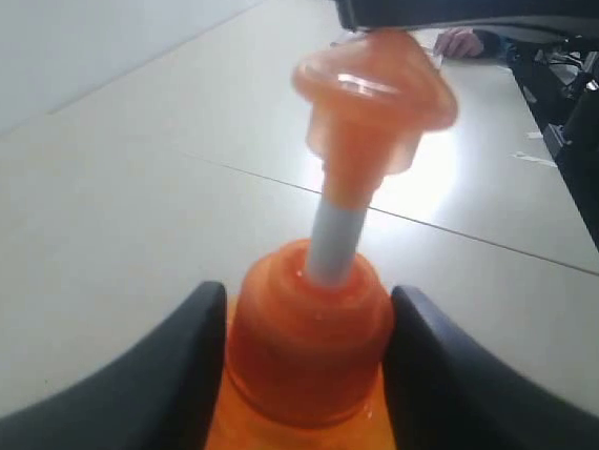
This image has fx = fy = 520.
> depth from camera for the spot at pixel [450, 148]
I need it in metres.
0.699 m
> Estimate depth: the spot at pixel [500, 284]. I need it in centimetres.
48.2 cm
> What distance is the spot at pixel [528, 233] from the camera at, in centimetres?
55.9 cm
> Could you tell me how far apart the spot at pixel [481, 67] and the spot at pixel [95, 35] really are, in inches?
29.5 in
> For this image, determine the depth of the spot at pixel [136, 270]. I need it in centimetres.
41.7 cm
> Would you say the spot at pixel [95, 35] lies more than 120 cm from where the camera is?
nope
